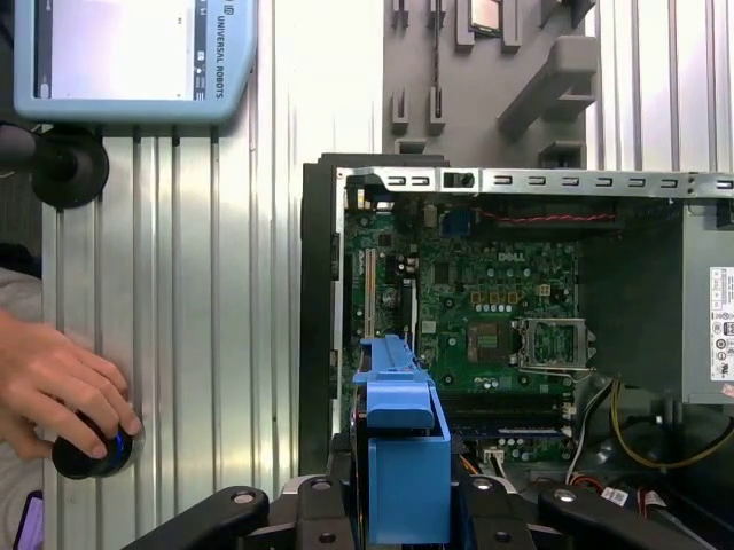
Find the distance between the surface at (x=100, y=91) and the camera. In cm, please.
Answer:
43.4
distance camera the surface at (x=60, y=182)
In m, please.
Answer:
0.452
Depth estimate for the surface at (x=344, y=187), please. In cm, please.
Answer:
29.8
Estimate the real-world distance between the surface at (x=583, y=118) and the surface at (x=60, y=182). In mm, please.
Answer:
535
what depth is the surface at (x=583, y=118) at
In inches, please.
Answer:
18.3
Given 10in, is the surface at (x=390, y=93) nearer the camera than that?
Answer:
No
